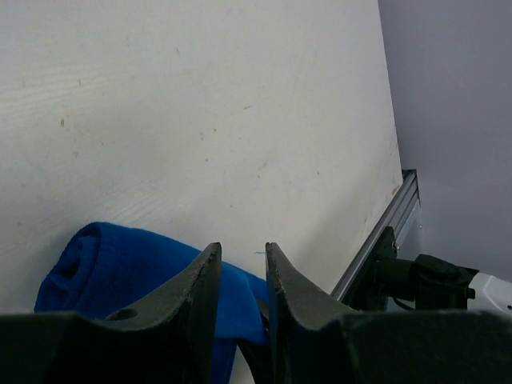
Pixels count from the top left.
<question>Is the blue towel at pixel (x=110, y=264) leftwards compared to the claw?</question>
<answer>Yes.</answer>
